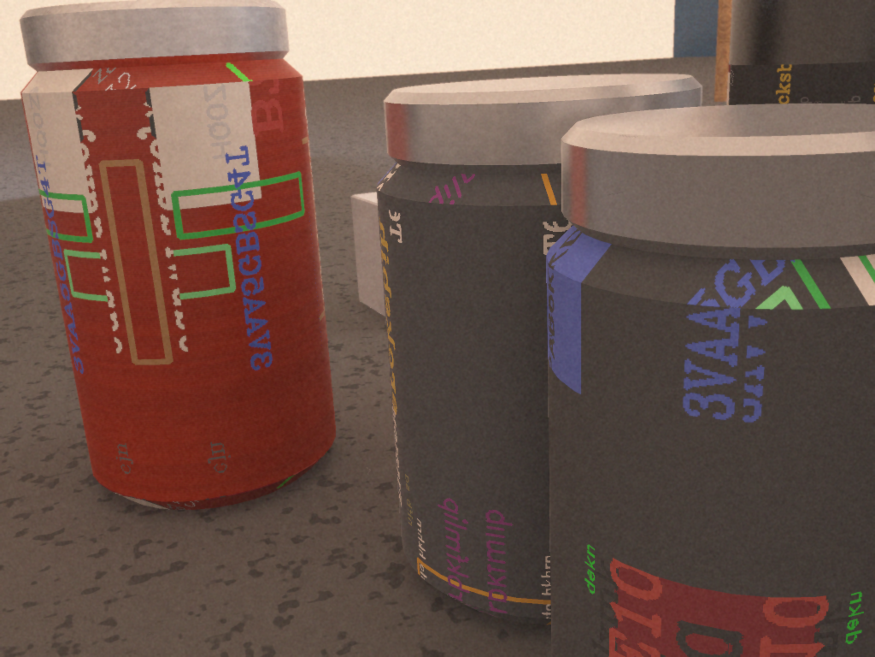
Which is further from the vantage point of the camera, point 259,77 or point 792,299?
point 259,77

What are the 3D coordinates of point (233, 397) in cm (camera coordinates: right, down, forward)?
(-5.5, 1.9, 23.6)

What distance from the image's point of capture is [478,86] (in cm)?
18.0

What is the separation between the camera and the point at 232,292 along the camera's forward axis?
9.01 inches

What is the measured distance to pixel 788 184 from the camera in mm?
102

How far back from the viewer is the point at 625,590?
12.7 cm

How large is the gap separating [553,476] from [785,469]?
0.133 feet

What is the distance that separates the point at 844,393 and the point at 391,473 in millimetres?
174

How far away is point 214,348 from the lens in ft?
0.76

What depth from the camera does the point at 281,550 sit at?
22.6cm

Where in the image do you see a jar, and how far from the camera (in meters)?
[183,244], 0.221 meters

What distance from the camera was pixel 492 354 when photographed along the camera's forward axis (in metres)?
0.17

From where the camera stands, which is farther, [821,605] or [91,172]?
[91,172]

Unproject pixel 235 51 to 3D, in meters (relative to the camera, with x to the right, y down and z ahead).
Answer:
(-0.051, -0.070, 0.219)

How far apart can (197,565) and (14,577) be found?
4.6cm

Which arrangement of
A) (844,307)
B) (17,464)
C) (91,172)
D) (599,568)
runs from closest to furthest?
(844,307)
(599,568)
(91,172)
(17,464)

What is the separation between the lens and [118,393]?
235mm
